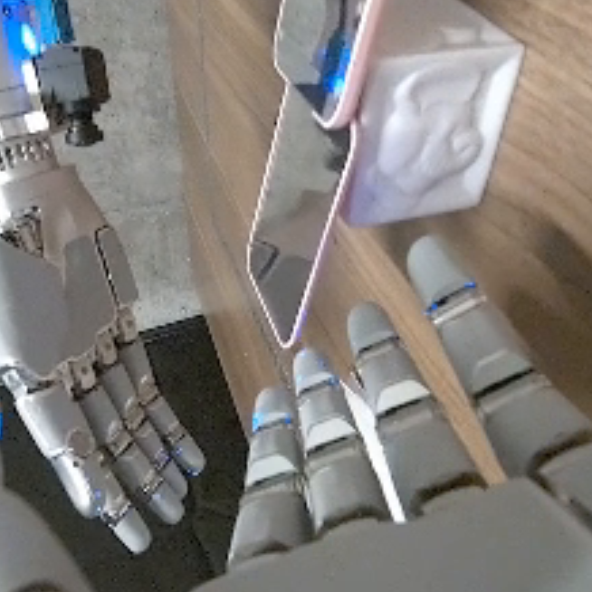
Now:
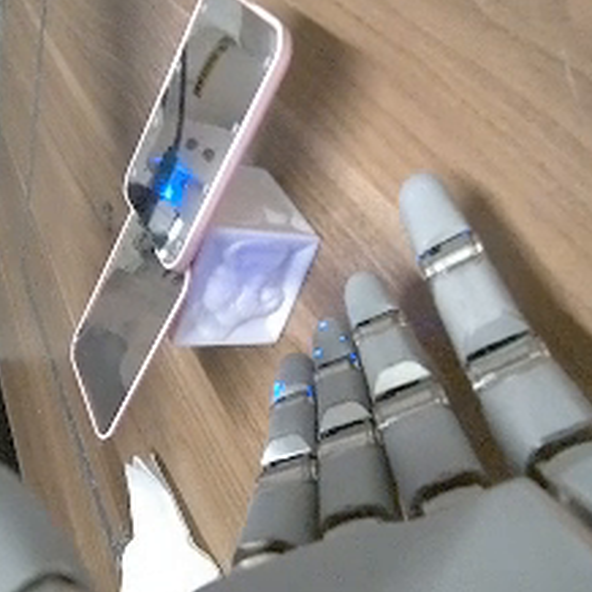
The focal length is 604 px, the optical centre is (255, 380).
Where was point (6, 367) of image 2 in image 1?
[215, 321]
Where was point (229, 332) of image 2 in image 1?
[417, 200]
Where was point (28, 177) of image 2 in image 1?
[205, 123]
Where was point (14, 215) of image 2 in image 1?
[200, 166]
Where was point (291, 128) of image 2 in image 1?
out of view
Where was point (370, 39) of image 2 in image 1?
out of view
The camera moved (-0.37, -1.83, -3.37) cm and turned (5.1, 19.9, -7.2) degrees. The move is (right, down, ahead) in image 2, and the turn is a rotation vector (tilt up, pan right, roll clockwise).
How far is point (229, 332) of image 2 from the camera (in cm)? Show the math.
Match in image 1: (417, 200)
Lens distortion: small, but non-square pixels can throw off triangulation
Depth: about 26.0 cm
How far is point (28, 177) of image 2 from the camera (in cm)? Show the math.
Match in image 1: (205, 123)
Lens distortion: small, but non-square pixels can throw off triangulation
Depth: about 71.9 cm
